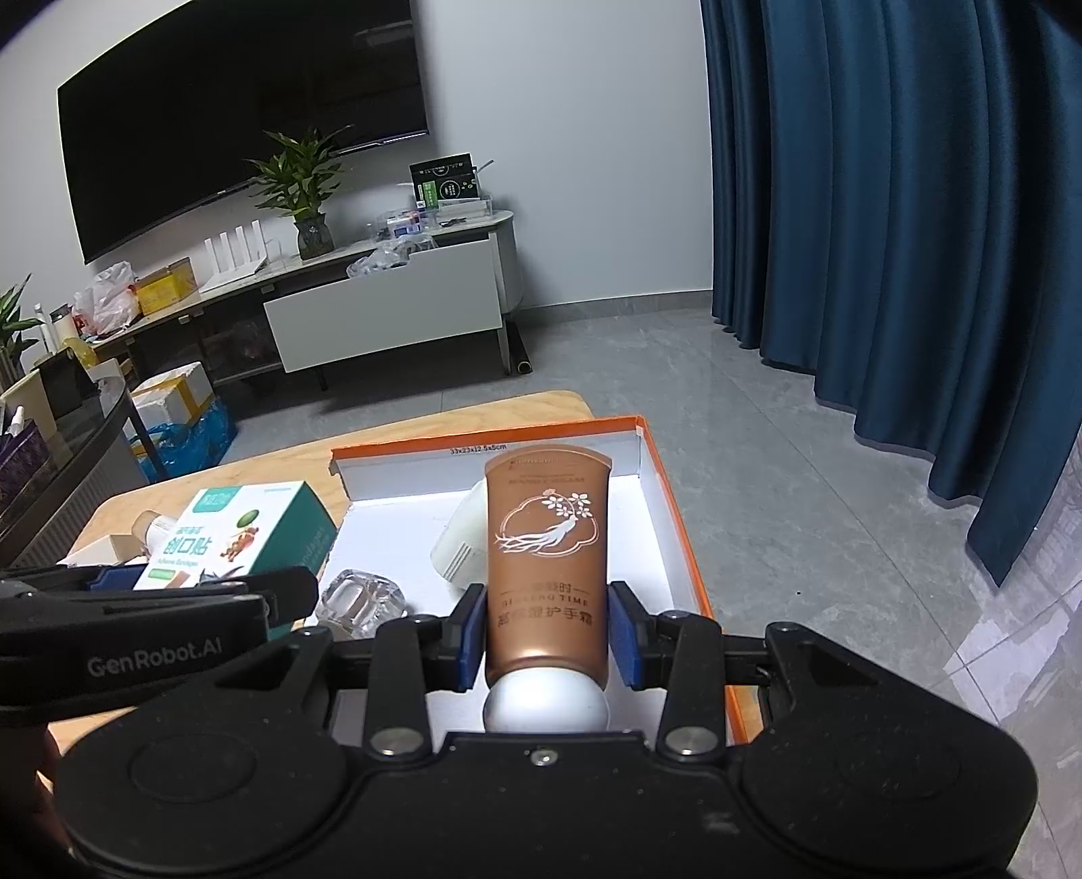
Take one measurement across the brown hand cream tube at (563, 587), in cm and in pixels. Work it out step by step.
Physical span ≈ 3.2 cm
Edges: (488, 587), (605, 588)
Span in pixels = √((605 - 488)² + (588 - 587)²) = 117 px
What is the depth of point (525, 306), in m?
1.709
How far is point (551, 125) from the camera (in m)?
1.309
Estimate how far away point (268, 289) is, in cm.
117.2
